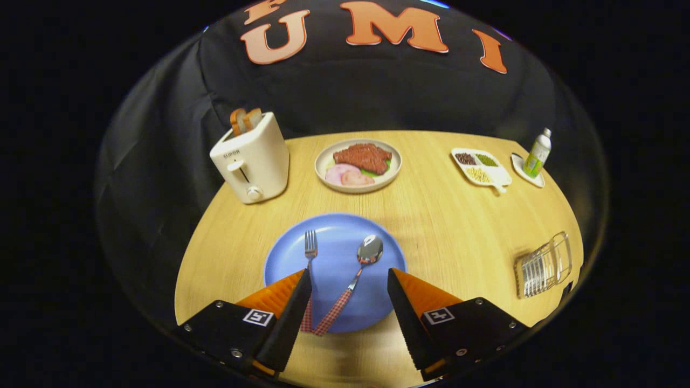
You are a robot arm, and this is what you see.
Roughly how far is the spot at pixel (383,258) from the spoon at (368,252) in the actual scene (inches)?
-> 1.0 inches.
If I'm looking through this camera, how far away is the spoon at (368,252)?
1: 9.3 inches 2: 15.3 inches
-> 1
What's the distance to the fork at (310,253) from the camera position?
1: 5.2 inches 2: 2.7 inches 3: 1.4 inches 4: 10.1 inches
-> 4
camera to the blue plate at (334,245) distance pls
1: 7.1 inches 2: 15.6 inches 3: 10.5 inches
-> 3
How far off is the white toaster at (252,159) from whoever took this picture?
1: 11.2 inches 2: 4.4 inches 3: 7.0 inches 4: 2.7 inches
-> 1
